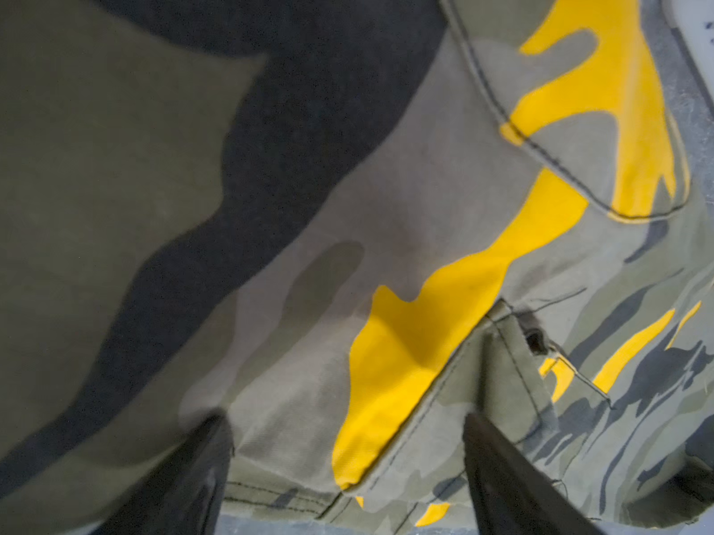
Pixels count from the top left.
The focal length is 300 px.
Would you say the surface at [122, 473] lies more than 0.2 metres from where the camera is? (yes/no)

No.

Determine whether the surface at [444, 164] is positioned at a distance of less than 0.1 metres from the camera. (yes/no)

Yes.

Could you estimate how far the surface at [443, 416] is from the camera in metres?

Around 0.13 metres.

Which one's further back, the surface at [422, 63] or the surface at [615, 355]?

The surface at [615, 355].

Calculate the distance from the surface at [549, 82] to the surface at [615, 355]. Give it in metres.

Around 0.21 metres.

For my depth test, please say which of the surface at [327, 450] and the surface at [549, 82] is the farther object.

The surface at [327, 450].

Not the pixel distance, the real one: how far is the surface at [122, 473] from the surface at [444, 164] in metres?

Around 0.12 metres.

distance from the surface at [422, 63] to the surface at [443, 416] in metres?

Around 0.12 metres.

